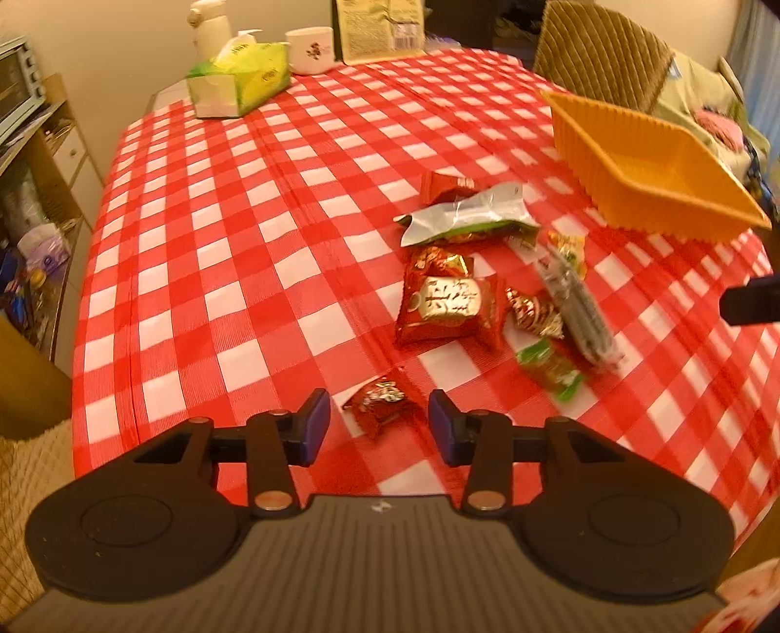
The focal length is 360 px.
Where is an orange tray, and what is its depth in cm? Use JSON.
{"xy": [648, 174], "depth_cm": 36.4}
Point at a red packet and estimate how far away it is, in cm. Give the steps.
Location: (388, 399)
Edge pixels: (356, 420), (416, 388)
Size in pixels = √((416 − 356)² + (420 − 388)²) = 68 px
True size ≈ 3.6 cm
Distance from the camera = focal length × true size / size in pixels = 360 × 3.6 / 68 = 19.1 cm
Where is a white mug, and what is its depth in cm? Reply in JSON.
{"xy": [310, 45], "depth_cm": 49.0}
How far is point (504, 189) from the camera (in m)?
0.266
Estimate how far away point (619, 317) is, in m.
0.227
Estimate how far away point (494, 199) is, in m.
0.262
